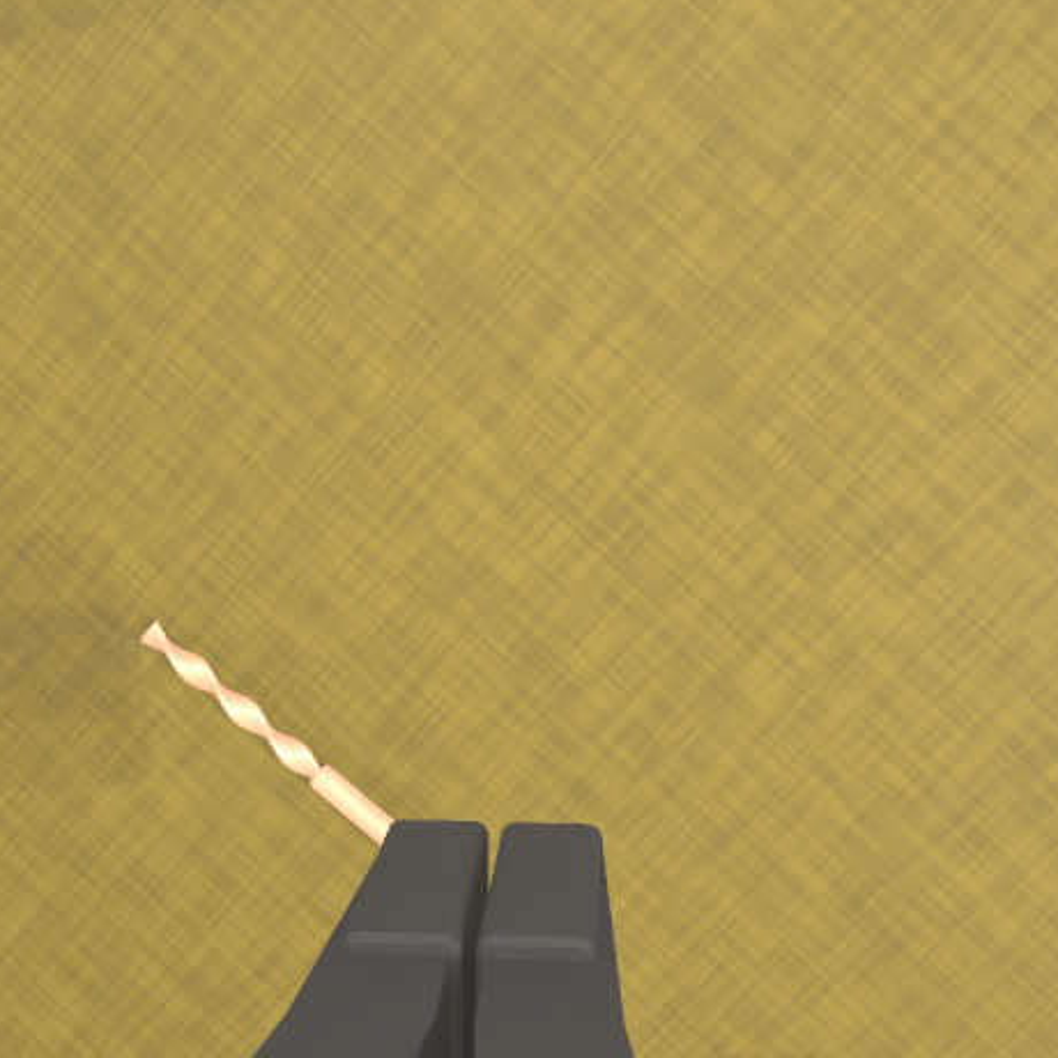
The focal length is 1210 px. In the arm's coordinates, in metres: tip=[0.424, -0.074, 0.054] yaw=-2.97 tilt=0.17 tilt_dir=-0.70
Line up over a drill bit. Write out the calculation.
Drill bit: at (279, 741)
Going straight down, the gripper lands at: (610, 717)
Error right in the picture ≈ -0.051 m
Error up in the picture ≈ -0.005 m
Picture right, in the arm's axes = (cos(yaw), sin(yaw)) = (cos(-2.97), sin(-2.97)) = (-0.985, -0.171)
Picture up, in the arm's axes = (-sin(yaw), cos(yaw)) = (0.171, -0.985)
Move = error right · picture right + error up · picture up = -0.051 · (-0.985, -0.171) + (-0.005) · (0.171, -0.985) = (0.049, 0.014) m
Goal = tip + move = (0.424, -0.074) + (0.049, 0.014) = (0.473, -0.060) m
Length of the move = √(0.049² + 0.014²) = 0.051 m
Already lined up (within 0.02 m)? 0.051 ≥ 0.02, so no
